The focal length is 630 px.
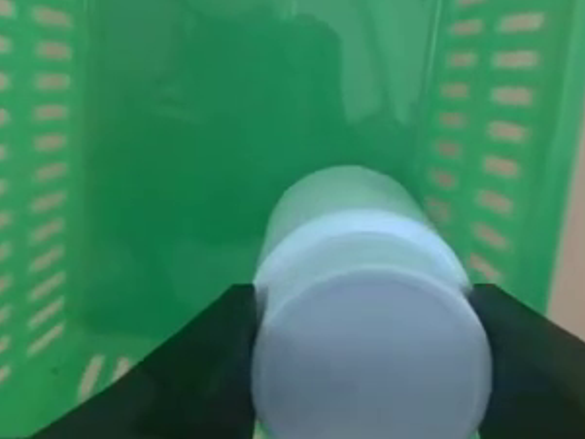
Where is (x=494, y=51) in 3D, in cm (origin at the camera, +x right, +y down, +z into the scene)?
(4.4, -3.6, 13.5)

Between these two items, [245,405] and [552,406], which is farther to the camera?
[245,405]

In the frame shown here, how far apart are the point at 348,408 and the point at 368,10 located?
0.103 m

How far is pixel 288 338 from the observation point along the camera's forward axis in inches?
3.37

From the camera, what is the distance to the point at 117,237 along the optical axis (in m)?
0.165

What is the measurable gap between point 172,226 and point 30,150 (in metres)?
0.040

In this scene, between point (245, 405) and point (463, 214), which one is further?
point (463, 214)

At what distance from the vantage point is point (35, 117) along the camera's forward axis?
0.142 meters

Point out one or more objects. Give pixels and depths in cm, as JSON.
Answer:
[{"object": "bottle", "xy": [368, 331], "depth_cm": 8.5}]

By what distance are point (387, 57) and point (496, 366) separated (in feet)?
0.309

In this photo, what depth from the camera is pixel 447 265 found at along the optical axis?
0.093m

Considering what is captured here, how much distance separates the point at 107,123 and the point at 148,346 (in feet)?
0.200

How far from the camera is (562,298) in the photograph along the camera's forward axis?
0.173 metres

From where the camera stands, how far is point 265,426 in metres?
0.088

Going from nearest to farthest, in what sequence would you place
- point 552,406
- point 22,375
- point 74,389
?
point 552,406
point 22,375
point 74,389

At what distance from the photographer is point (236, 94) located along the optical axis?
15.8cm

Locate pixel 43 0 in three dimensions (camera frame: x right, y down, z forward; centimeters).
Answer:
(-5.5, -4.9, 14.0)

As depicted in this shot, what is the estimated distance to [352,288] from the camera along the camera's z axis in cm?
8.4
